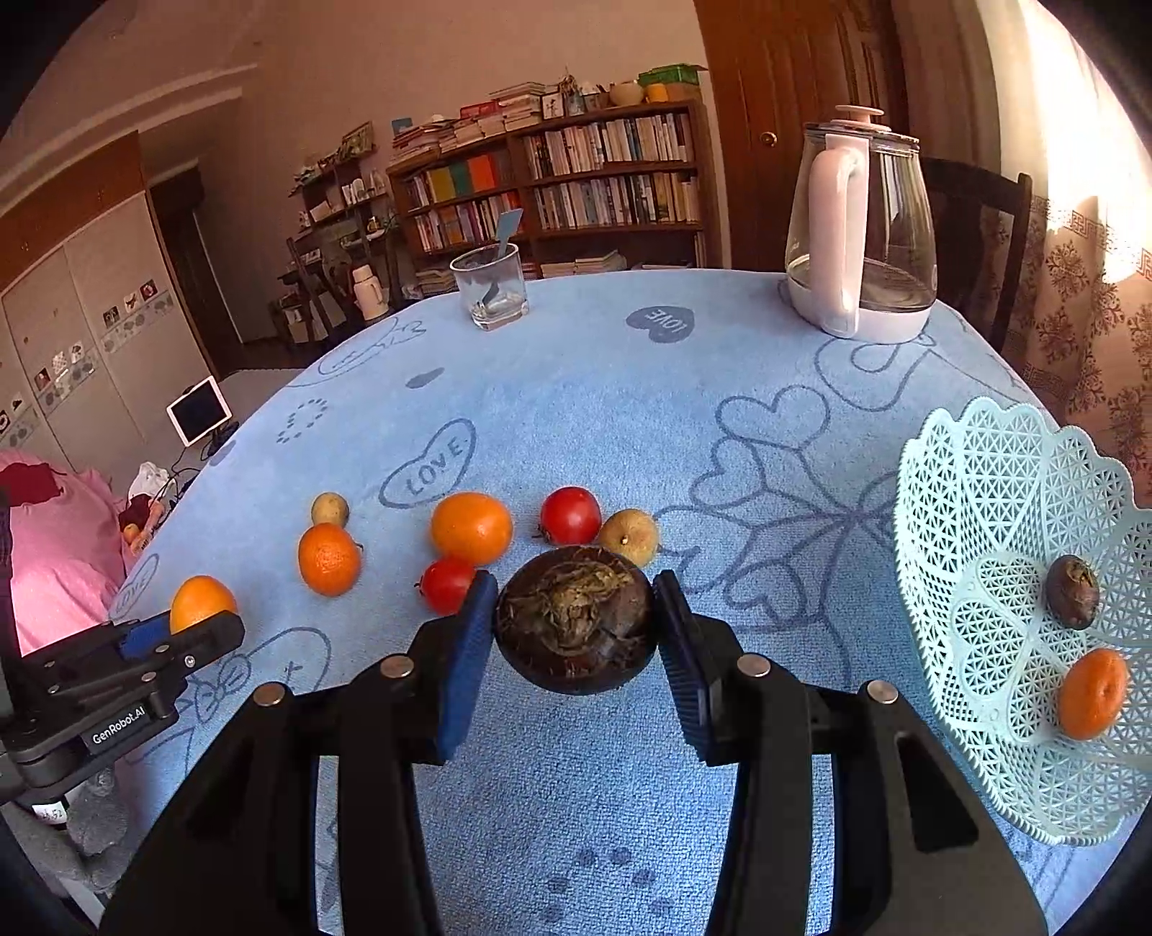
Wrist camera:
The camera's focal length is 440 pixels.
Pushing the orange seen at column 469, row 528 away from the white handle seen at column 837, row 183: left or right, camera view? Left
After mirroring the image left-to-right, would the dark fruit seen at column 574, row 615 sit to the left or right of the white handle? Right
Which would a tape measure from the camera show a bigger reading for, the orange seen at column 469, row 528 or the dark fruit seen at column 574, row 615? The orange
